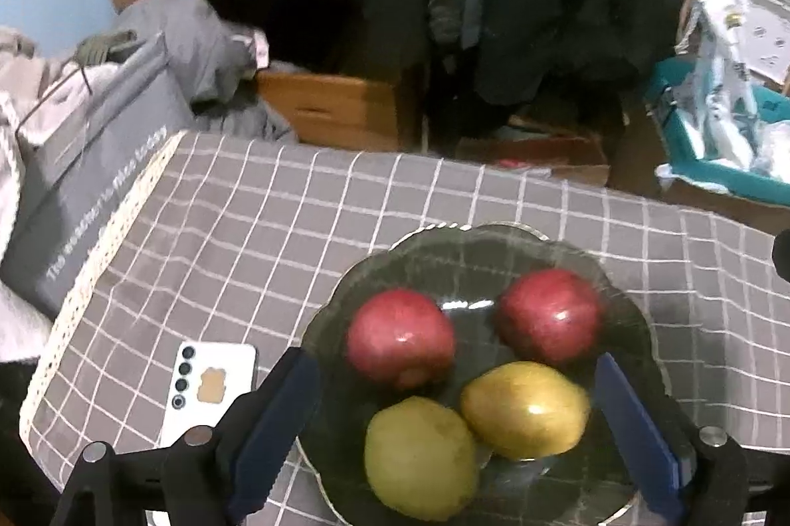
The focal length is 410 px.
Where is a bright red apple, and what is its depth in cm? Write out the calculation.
Location: (399, 337)
Endpoints: (352, 322), (454, 355)
Span in the image = sqrt((454 - 352)^2 + (355 - 322)^2) = 107 px
Physical span ≈ 6.8 cm
Depth = focal length * physical span / span in the image = 410 * 6.8 / 107 = 26.1 cm
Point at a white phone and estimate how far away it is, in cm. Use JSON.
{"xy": [211, 372], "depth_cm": 26.4}
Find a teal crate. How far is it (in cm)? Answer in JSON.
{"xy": [669, 73], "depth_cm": 56.9}
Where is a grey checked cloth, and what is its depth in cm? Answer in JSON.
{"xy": [241, 238], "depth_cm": 34.3}
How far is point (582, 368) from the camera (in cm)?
27.9
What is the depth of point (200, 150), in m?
0.380
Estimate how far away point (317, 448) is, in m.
0.216
